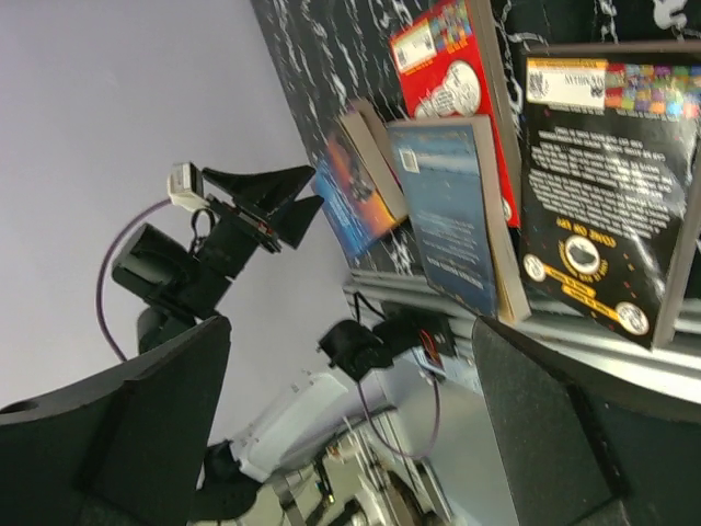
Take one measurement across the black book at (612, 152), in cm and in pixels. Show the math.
True span ≈ 19.8 cm
Endpoints: (607, 326), (616, 45)
Apparent span = √((616 − 607)² + (326 − 45)²) = 281 px
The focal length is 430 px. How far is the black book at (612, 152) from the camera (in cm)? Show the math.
Distance from the camera = focal length × true span ÷ apparent span = 430 × 19.8 ÷ 281 = 30.3 cm
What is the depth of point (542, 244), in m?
0.361
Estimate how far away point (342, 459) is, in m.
1.484
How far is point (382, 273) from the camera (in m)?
0.741
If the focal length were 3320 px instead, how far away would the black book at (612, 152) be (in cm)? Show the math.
Distance from the camera = focal length × true span ÷ apparent span = 3320 × 19.8 ÷ 281 = 233.9 cm
